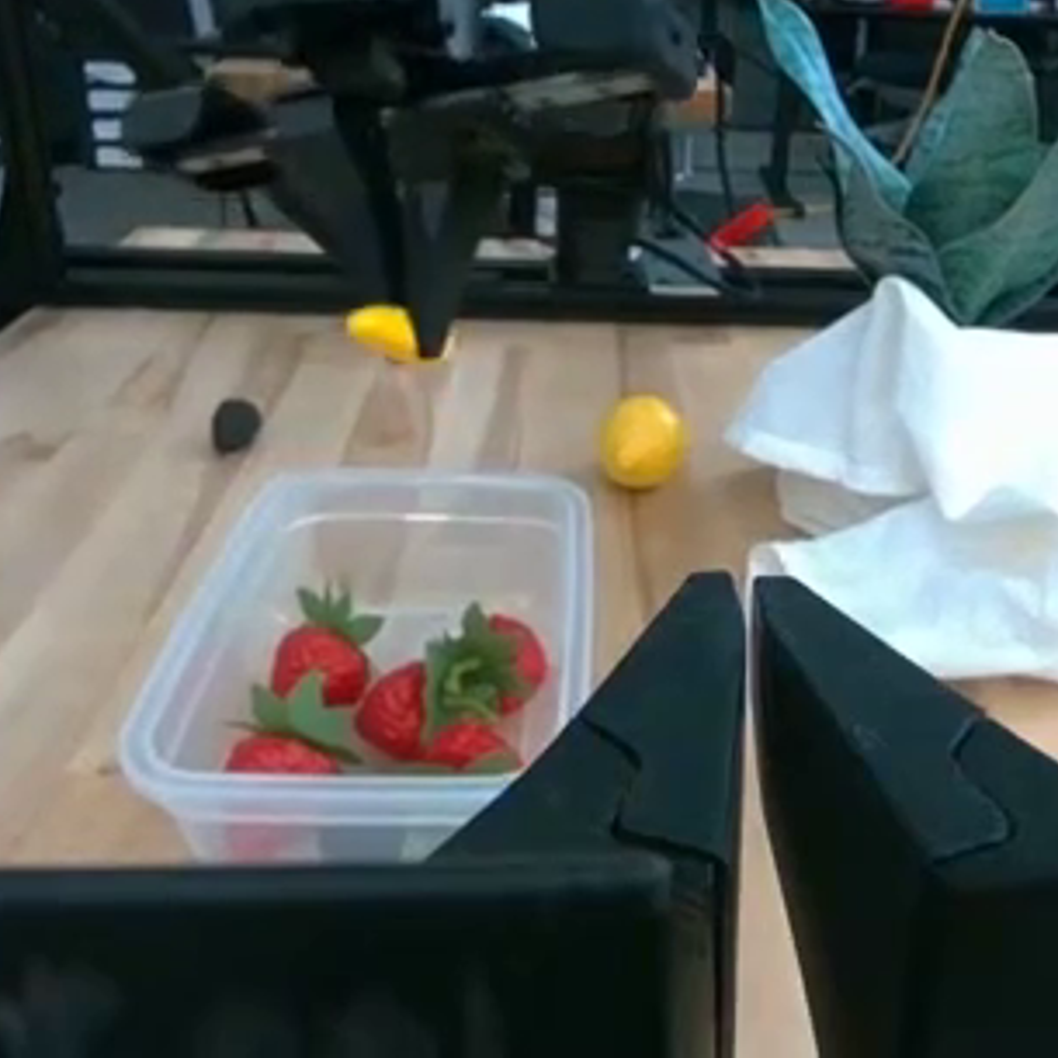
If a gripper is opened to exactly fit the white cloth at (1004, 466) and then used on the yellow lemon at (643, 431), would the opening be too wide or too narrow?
Too wide

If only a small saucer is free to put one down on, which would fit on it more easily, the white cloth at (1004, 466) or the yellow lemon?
The yellow lemon

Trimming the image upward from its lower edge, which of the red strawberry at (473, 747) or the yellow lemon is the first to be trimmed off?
The red strawberry

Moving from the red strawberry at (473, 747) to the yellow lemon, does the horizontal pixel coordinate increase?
Yes

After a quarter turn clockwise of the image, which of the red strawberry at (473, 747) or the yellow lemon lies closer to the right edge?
The yellow lemon

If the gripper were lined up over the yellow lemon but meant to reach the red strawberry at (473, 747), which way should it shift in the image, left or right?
Left

